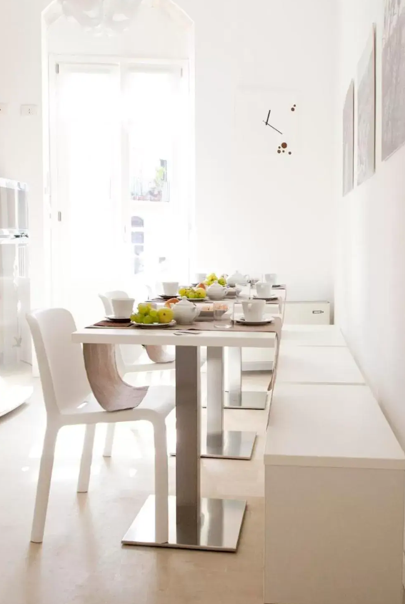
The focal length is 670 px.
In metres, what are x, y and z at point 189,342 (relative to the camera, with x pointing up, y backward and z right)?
(-0.13, -2.08, -0.04)

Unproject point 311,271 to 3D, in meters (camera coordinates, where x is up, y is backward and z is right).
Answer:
(0.24, -5.37, 0.87)

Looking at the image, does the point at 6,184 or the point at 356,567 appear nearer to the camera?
the point at 356,567

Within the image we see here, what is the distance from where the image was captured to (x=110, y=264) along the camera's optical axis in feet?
18.7

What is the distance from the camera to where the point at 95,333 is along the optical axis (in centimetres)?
213

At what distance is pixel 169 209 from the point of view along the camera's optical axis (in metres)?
5.73

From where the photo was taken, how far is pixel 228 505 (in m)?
2.61

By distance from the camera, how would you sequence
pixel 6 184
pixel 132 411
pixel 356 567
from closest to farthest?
pixel 356 567 < pixel 132 411 < pixel 6 184

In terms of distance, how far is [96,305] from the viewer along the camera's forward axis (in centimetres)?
578

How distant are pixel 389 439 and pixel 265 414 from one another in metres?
2.00

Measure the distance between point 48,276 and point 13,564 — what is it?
336 centimetres

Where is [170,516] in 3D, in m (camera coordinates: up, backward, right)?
(-0.80, -2.52, -0.12)

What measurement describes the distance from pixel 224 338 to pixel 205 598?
772 millimetres

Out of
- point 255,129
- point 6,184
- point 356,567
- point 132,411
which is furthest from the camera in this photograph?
point 255,129

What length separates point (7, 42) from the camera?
5086 millimetres

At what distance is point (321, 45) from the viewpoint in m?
5.22

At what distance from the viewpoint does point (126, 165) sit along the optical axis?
5645mm

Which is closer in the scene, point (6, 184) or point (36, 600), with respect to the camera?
point (36, 600)

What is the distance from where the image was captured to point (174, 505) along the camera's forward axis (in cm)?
261

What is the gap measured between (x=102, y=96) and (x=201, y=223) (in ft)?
4.59

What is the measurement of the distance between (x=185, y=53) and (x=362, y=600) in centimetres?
482

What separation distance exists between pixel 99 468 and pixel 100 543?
2.56 feet
